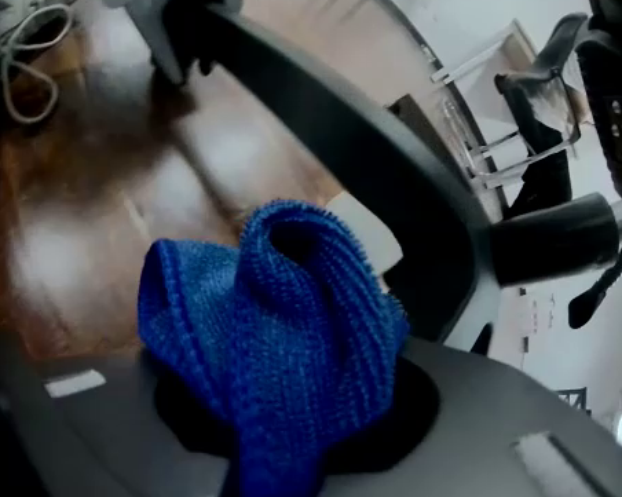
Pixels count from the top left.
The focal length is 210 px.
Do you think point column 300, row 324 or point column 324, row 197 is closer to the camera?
point column 300, row 324
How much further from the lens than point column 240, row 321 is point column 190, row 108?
around 9.6 centimetres
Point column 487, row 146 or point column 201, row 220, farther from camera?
point column 487, row 146
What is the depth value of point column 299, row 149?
around 25.1 centimetres
